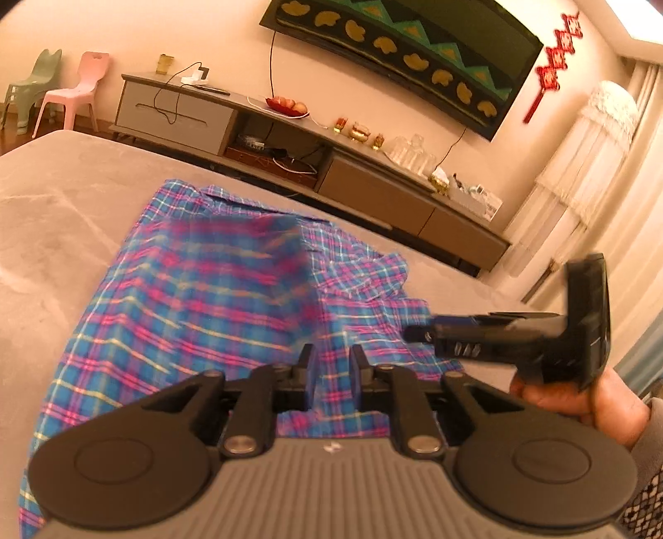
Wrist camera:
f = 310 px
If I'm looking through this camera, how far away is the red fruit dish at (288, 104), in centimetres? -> 136.4 centimetres
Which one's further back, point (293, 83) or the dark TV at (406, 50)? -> Point (293, 83)
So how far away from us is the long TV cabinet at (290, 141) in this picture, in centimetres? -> 151.9 centimetres
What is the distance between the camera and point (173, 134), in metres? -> 1.220 metres
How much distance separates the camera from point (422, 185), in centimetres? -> 144.6 centimetres
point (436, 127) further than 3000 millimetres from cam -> No
